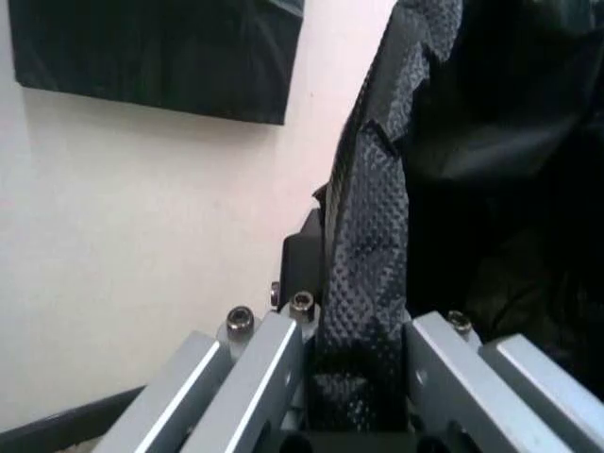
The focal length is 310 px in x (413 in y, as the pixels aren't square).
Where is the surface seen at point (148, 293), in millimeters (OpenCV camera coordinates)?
(-224, 70, 448)

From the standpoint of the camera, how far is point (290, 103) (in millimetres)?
465

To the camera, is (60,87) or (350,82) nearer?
(60,87)

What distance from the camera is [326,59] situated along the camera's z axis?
1.529 ft

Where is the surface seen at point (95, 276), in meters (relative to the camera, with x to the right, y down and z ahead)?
(-0.268, 0.046, 0.397)

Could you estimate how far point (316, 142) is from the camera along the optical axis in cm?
51.4

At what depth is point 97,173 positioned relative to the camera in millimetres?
356

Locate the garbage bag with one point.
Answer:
(500, 188)

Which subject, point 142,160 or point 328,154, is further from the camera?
point 328,154

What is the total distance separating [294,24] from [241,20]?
8.0cm

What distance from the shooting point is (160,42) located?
32.5 centimetres

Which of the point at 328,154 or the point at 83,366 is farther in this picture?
the point at 328,154

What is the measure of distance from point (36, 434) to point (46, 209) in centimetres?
25.3

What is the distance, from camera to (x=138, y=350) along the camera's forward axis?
470 mm

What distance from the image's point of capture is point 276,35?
1.297 ft

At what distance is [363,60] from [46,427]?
24.64 inches

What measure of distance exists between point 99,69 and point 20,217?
0.15 m

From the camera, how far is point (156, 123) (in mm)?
374
